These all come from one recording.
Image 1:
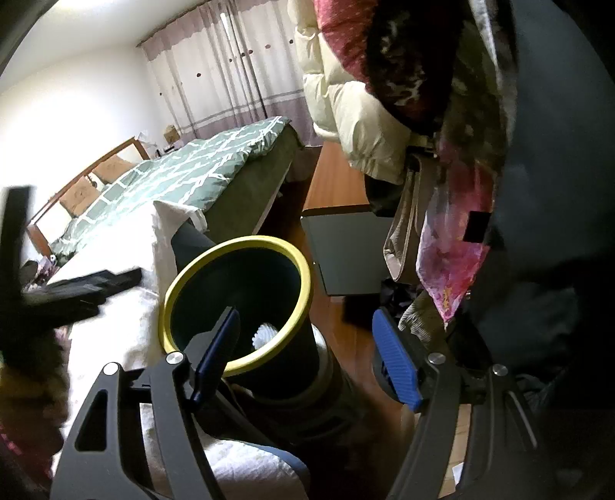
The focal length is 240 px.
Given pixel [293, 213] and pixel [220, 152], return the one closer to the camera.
pixel [220, 152]

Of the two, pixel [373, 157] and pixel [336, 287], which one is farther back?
pixel [336, 287]

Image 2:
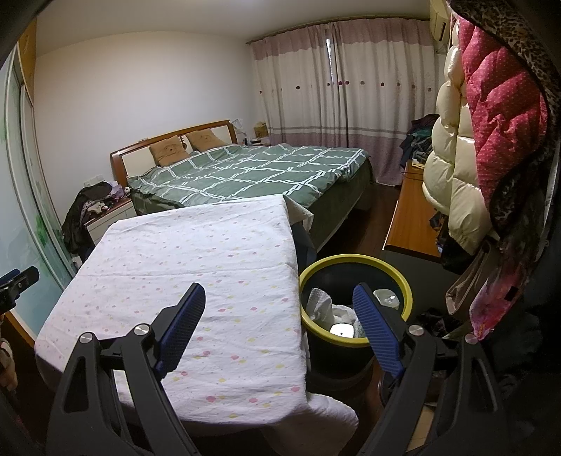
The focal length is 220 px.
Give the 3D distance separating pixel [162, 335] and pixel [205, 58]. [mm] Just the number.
3653

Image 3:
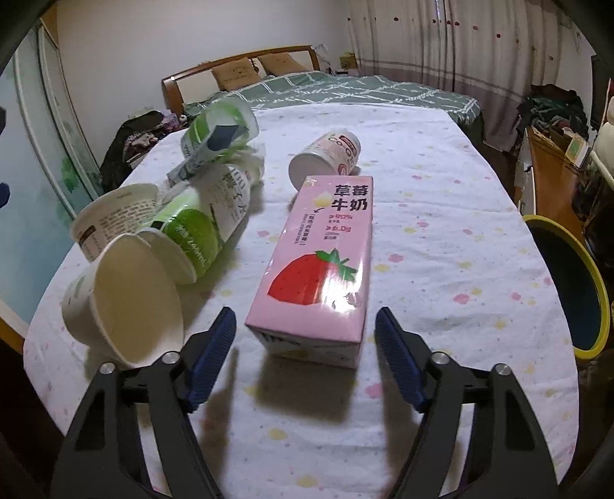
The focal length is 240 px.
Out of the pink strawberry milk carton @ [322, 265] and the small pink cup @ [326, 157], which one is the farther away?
small pink cup

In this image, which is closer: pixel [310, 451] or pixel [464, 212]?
pixel [310, 451]

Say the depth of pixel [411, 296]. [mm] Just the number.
133

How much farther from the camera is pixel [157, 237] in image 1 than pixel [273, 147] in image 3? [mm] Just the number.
85

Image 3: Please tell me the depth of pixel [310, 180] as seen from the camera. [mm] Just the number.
161

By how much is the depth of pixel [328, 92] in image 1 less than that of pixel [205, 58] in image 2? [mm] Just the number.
2084

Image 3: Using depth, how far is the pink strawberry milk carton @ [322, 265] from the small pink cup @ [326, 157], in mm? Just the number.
109

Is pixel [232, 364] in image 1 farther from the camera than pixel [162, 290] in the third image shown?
yes

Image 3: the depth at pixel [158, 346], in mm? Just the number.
106

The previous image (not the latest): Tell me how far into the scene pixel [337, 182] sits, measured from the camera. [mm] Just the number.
1400

